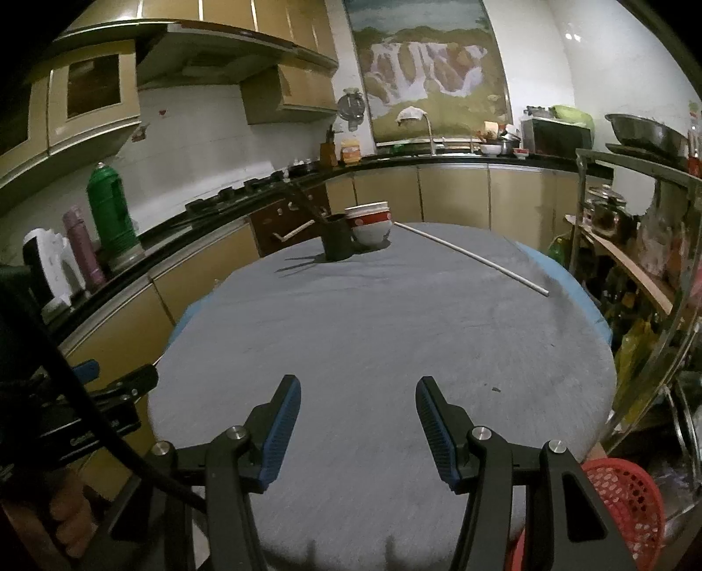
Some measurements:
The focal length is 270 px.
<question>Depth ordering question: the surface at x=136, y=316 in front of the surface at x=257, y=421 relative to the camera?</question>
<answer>no</answer>
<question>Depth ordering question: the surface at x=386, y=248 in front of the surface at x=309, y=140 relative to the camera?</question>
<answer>yes</answer>
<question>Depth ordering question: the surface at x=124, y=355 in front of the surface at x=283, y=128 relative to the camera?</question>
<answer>yes</answer>
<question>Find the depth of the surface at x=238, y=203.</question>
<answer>85.2 cm</answer>
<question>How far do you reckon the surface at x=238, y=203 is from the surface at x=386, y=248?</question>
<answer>57.6 cm</answer>
